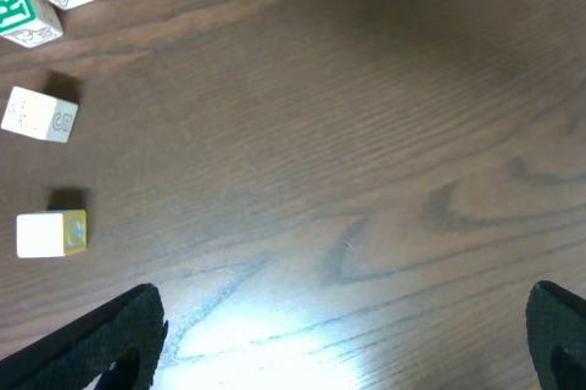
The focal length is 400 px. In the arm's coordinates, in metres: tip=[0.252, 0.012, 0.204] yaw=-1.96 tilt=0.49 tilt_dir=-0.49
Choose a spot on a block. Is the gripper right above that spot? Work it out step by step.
Block: pixel (40, 115)
Going straight down, the gripper lands at: (324, 230)
Gap right in the picture ≈ -0.198 m
Gap up in the picture ≈ 0.082 m
Picture right, in the arm's axes = (cos(yaw), sin(yaw)) = (cos(-1.96), sin(-1.96)) = (-0.379, -0.925)
Picture up, in the arm's axes = (-sin(yaw), cos(yaw)) = (0.925, -0.379)
Move = gap right × picture right + gap up × picture up = -0.198 × (-0.379, -0.925) + 0.082 × (0.925, -0.379) = (0.151, 0.152) m
Target = tip + move = (0.252, 0.012) + (0.151, 0.152) = (0.403, 0.164) m
Distance to move = √(0.151² + 0.152²) = 0.214 m
Lined up (within 0.02 m)? 0.214 ≥ 0.02, so no
